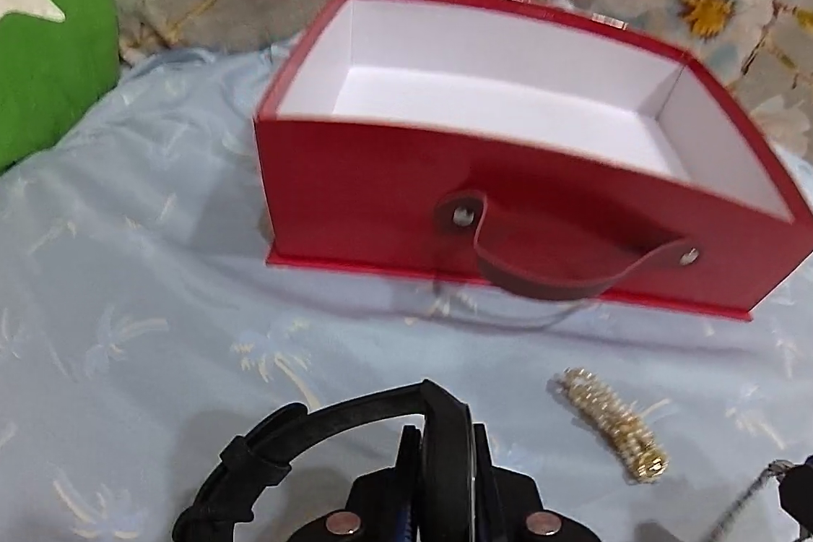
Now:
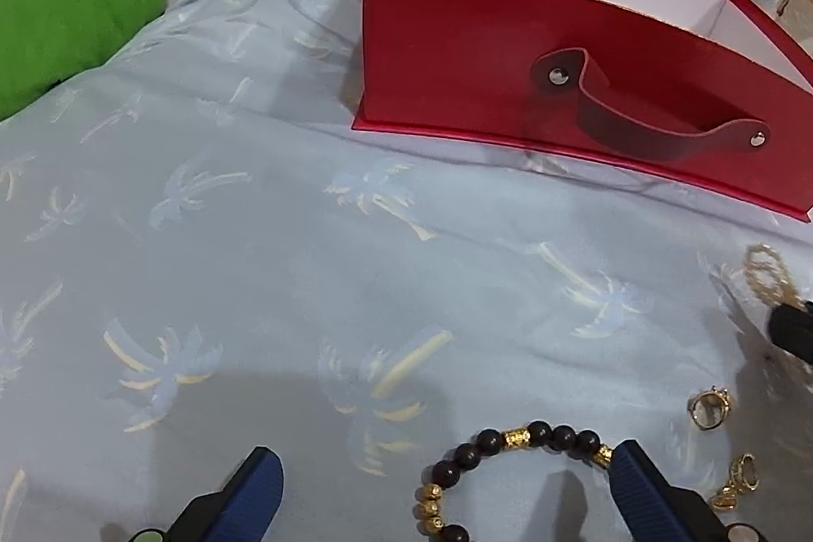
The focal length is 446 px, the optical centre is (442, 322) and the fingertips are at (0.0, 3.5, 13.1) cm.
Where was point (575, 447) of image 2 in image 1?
out of view
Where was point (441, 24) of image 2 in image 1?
[338, 173]
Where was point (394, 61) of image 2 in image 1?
[297, 205]
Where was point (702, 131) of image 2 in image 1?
[612, 271]
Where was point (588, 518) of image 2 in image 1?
out of view
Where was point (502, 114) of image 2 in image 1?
[413, 248]
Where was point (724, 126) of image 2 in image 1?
[642, 260]
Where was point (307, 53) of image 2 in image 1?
[234, 160]
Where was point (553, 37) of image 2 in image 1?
[455, 178]
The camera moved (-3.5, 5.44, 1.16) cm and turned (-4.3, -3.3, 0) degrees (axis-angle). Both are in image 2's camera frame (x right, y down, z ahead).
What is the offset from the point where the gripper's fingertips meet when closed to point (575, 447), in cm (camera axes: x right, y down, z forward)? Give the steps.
Same point in image 1: out of view, so can't triangulate
Depth by eye ≈ 12.9 cm
Right of the camera ≈ 4.1 cm
Down from the camera ≈ 3.8 cm
From the fingertips = (right, down, depth) - fingertips = (4.1, 3.8, 12.9) - (0.0, 3.5, 13.1) = (4.1, 0.3, -0.2) cm
Would closing now pinch that exact spot? maybe
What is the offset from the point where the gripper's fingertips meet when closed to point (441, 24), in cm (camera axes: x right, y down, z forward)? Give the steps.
Same point in image 1: (338, 173)
Lens distortion: too large to triangulate
Depth by eye ≈ 16.7 cm
Right of the camera ≈ 0.0 cm
Down from the camera ≈ -13.2 cm
From the fingertips = (right, down, depth) - fingertips = (0.0, -13.2, 16.7) - (0.0, 3.5, 13.1) = (0.0, -16.7, 3.6) cm
Would closing now pinch that exact spot? no
